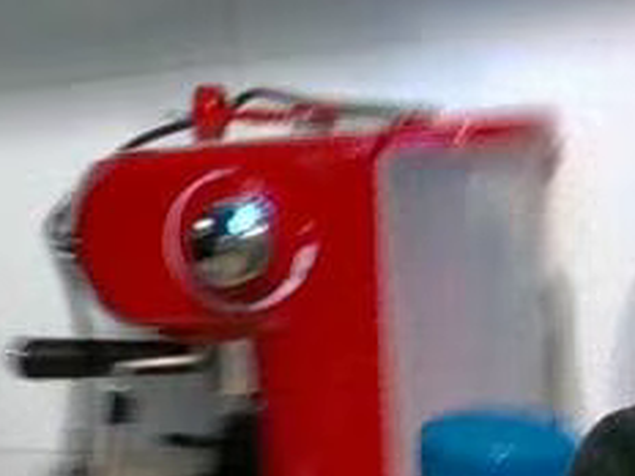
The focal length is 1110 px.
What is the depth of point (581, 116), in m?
0.677
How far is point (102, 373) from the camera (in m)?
0.681
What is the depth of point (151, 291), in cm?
55.7
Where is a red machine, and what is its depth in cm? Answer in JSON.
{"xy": [327, 283], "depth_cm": 53.4}
